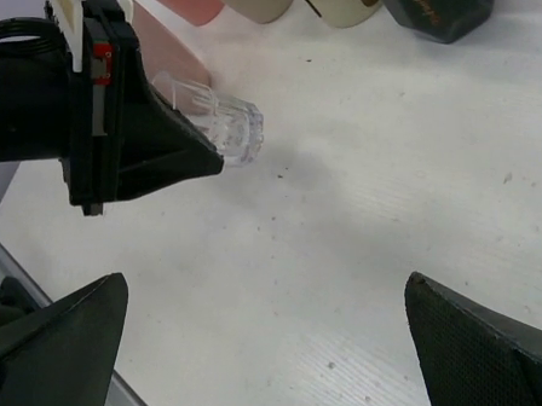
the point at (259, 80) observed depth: 443 mm.
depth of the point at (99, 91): 221 mm.
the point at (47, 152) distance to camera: 234 mm.
